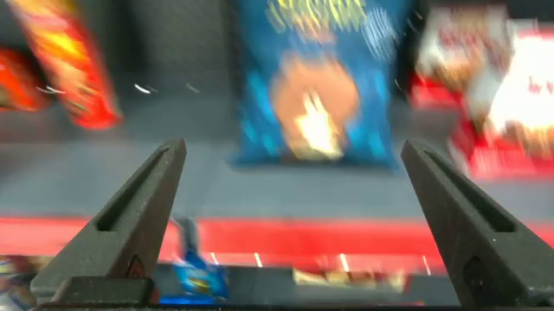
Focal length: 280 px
Which is closer to the camera if you compare the blurred blue bag at pixel column 316, row 78 and the spot at pixel column 91, row 99?
(A) the blurred blue bag at pixel column 316, row 78 (B) the spot at pixel column 91, row 99
A
Which is closer to the camera if you compare the spot at pixel column 125, row 170 and the spot at pixel column 112, row 226?
(A) the spot at pixel column 125, row 170 (B) the spot at pixel column 112, row 226
B
Which is closer to the camera if you compare the spot at pixel column 250, row 95 and the spot at pixel column 455, row 204?
(A) the spot at pixel column 455, row 204 (B) the spot at pixel column 250, row 95
A
Which is closer to the camera if you compare the spot at pixel column 441, row 231 and the spot at pixel column 228, row 70?
(A) the spot at pixel column 228, row 70 (B) the spot at pixel column 441, row 231
B
What's the 3D distance the spot at pixel column 441, row 231 to the blurred blue bag at pixel column 316, row 78?
(A) 117 millimeters (B) 219 millimeters
B
